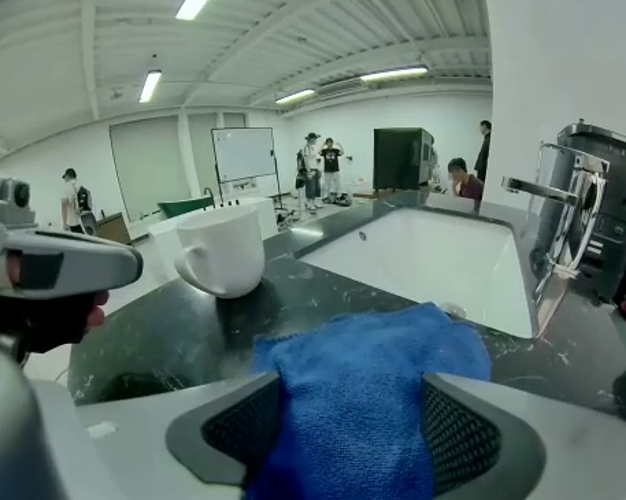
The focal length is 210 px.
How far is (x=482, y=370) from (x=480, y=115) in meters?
4.941

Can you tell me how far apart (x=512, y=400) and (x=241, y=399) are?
95 millimetres

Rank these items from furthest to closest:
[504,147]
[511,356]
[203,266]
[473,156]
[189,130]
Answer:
[189,130] > [473,156] > [504,147] > [203,266] > [511,356]

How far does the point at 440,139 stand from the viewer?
3.498m

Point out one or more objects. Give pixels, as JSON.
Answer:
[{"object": "blue cloth", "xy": [365, 352]}]

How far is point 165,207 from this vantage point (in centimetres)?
373.9

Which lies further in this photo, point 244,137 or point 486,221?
point 244,137

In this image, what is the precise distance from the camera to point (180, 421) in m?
0.044

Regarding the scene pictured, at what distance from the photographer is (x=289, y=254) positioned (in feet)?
0.994

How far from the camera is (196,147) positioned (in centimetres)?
458.8

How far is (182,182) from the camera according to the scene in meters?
4.633

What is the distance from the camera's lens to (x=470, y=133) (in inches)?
122.14

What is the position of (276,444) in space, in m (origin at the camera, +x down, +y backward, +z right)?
(0.092, -0.076, -0.022)

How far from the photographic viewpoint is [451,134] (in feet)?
10.962

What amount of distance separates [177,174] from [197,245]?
18.415 ft

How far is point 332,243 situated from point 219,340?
256mm

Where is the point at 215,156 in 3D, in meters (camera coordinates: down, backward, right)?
(-1.532, -3.247, -1.619)

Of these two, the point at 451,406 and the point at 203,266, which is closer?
the point at 451,406
